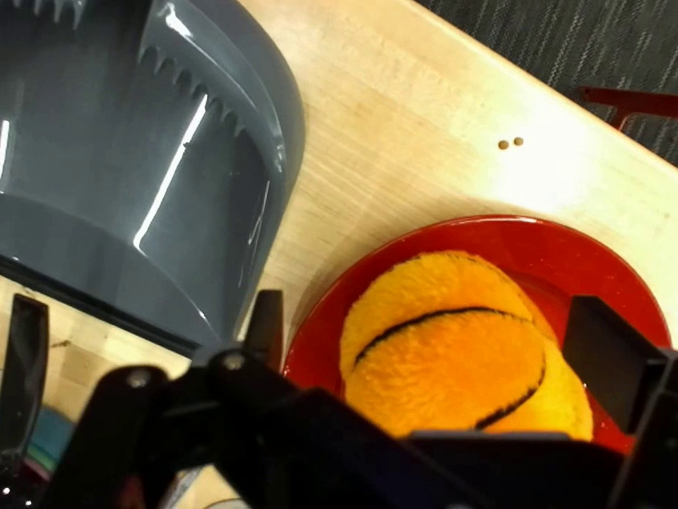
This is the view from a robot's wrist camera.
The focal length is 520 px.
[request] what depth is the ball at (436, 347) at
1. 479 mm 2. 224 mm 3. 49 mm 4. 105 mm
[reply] 2. 224 mm
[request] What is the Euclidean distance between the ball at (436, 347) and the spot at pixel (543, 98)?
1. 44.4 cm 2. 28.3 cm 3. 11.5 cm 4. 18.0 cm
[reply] 4. 18.0 cm
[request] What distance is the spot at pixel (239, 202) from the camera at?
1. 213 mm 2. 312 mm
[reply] 2. 312 mm
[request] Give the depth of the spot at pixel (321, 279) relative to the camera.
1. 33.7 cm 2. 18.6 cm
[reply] 1. 33.7 cm
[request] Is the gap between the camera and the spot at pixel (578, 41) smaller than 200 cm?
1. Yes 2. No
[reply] 1. Yes
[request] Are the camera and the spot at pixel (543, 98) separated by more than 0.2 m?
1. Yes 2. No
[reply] 1. Yes
